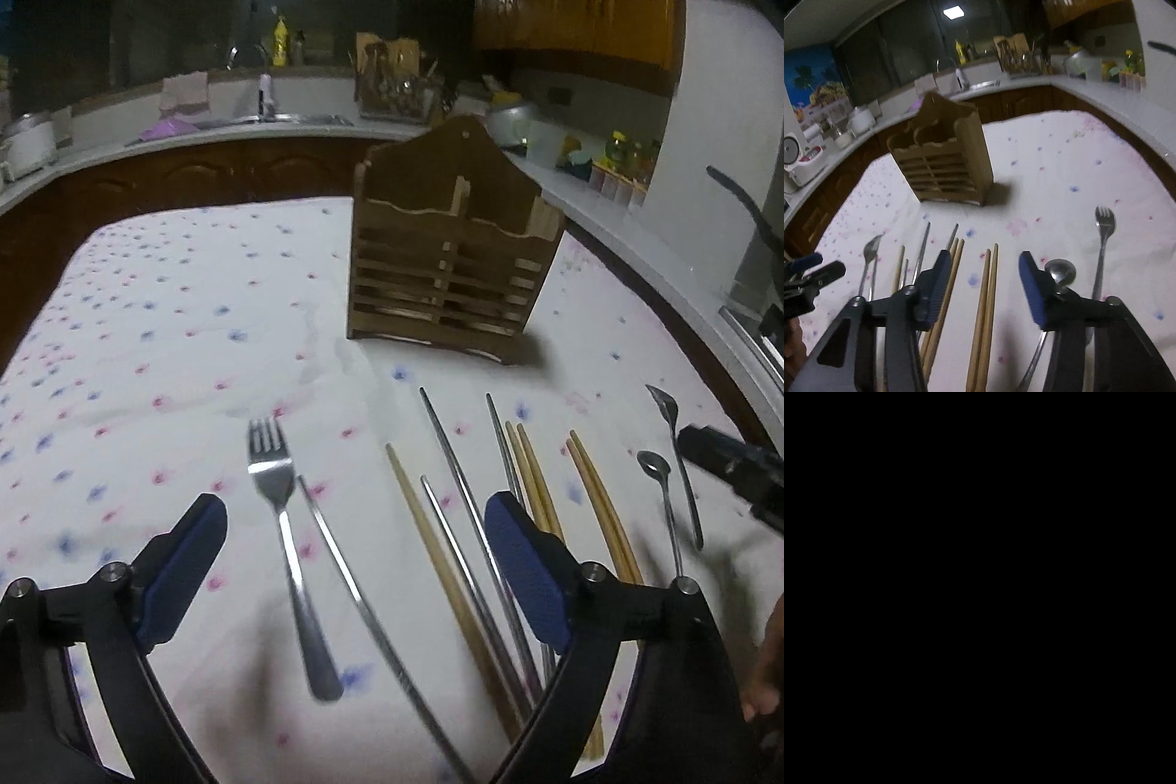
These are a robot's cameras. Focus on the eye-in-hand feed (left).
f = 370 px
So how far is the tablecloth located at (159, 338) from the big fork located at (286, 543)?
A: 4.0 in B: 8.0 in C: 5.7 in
B
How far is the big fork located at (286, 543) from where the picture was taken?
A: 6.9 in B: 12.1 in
A
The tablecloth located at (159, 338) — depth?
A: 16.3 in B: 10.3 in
B
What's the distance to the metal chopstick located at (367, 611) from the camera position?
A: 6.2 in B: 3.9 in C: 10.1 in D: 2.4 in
A
